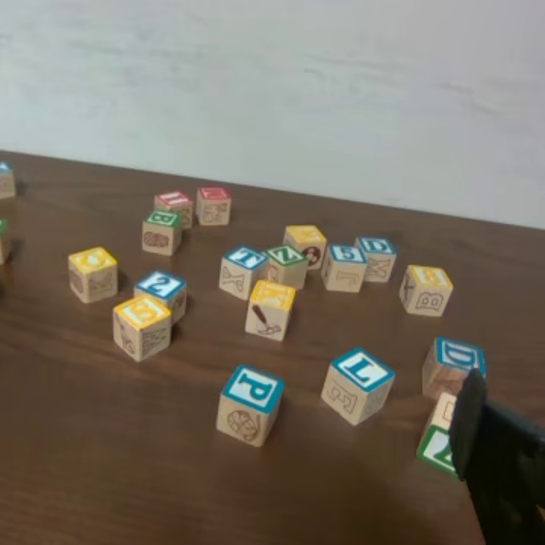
How far left or right should I steer the arm to line up with the cube located at (x=249, y=403)?
Answer: 1.0 in right
Along the line the hand is pointing, how far ahead of the fingertips does the cube located at (x=249, y=403) lie?
Answer: about 5.9 in
